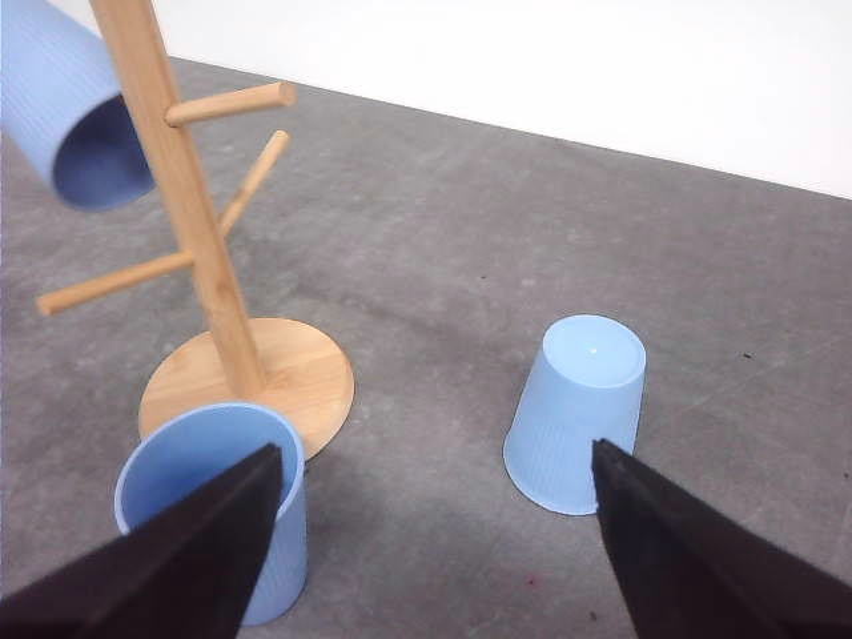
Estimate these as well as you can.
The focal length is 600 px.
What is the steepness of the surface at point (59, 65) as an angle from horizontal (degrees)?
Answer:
29
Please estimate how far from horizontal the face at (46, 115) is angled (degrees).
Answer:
50
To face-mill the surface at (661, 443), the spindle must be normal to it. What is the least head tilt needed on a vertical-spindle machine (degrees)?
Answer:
0
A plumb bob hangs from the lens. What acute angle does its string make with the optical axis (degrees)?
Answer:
46
